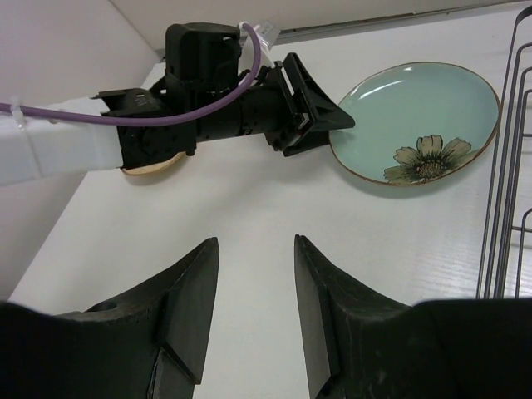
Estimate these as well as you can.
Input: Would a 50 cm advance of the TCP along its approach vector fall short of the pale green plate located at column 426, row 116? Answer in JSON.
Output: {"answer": false}
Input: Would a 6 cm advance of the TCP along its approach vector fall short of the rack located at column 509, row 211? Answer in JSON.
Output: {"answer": true}
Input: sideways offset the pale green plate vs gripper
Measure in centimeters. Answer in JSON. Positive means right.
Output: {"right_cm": 21.4}
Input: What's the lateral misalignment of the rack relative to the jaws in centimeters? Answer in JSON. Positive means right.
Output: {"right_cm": 25.3}
